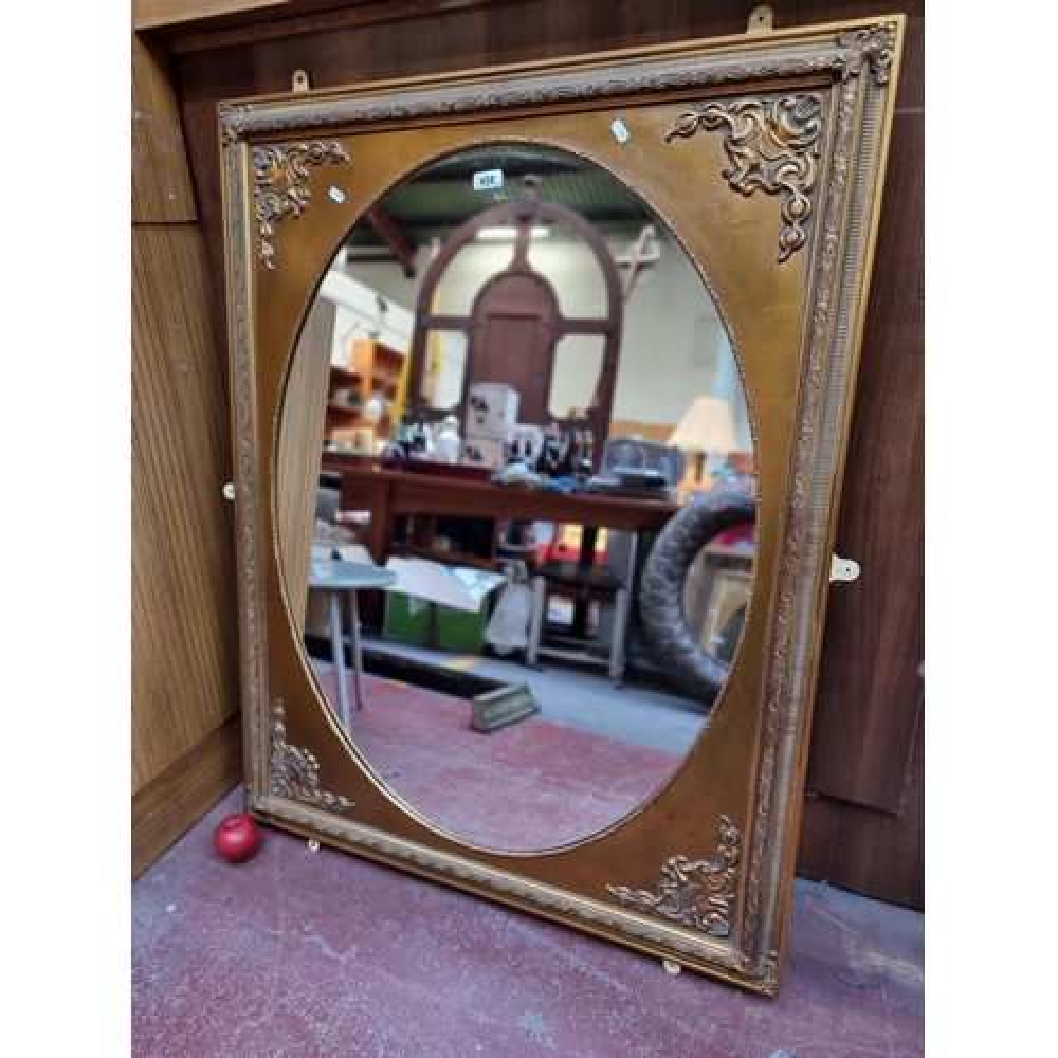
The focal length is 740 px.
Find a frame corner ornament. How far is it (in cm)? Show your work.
Location: (767, 151)
Edge pixels: (720, 102), (811, 212)
Span in the image = √((811 - 720)² + (212 - 102)²) = 143 px
Physical span ≈ 14.7 cm
Depth = focal length · physical span / span in the image = 740 · 14.7 / 143 = 76.1 cm
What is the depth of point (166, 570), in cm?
102.0
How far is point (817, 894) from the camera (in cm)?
101.6
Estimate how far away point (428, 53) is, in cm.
90.5
